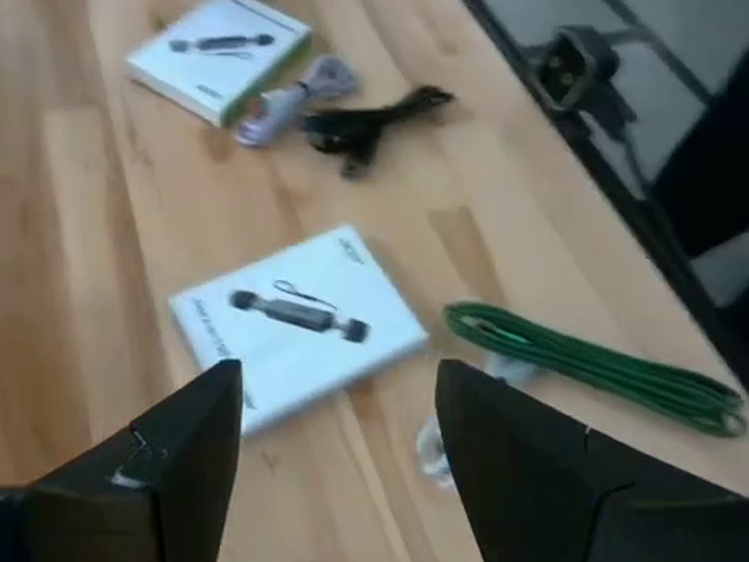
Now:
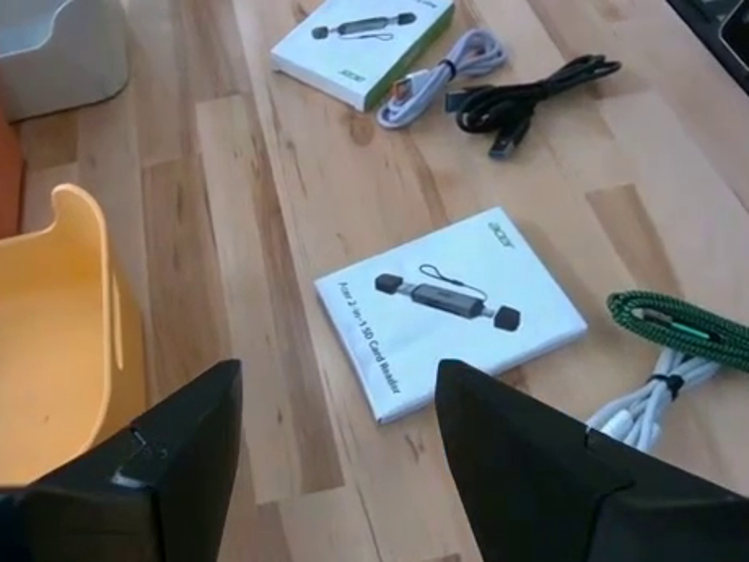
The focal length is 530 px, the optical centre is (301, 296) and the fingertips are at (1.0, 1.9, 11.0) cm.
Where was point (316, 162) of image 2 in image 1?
[173, 177]
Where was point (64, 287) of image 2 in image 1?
out of view
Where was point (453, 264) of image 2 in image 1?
[306, 280]
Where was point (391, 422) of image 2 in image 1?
[250, 437]
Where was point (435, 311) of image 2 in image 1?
[288, 326]
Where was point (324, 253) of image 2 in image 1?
[180, 269]
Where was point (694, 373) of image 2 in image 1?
[516, 375]
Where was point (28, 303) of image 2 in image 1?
out of view
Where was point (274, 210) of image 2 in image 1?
[128, 226]
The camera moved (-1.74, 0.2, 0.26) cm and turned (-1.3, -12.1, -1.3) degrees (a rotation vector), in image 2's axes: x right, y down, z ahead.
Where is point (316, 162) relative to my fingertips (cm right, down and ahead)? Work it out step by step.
In image 1: (173, 177)
Lens distortion: small
With the camera's turn undone = (173, 177) rotated by (1.3, 12.1, 1.3) degrees = (290, 166)
Disparity in x = 290 − 316 = -26 px
Pixels from centre = 290 − 301 = -11 px
Depth = (focal length × move right − pixels from centre × move ahead) / disparity = (530 × (-1.74) − (-11) × 0.26) / (-26) = (-922.2 − (-2.86)) / (-26) = -919.34 / (-26) = 35.4 cm
Right of the camera = (x − centre x) × depth / focal length = (316 − 301) × 35.4 / 530 = 1.0 cm
Down from the camera = (y − centre y) × depth / focal length = (162 − 296) × 35.4 / 530 = -9.0 cm
From the fingertips = (right, down, depth) − fingertips = (1.0, -9.0, 35.4) − (1.0, 1.9, 11.0) = (0.0, -10.9, 24.4) cm
Between the fingers? no
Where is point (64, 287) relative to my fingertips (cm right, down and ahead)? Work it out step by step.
In image 1: out of view, so can't triangulate
Estimated depth ≈ 30.7 cm
Right of the camera ≈ -13.9 cm
Down from the camera ≈ -0.5 cm
From the fingertips = (right, down, depth) − fingertips = (-13.9, -0.5, 30.7) − (1.0, 1.9, 11.0) = (-14.9, -2.4, 19.7) cm
Between the fingers? no
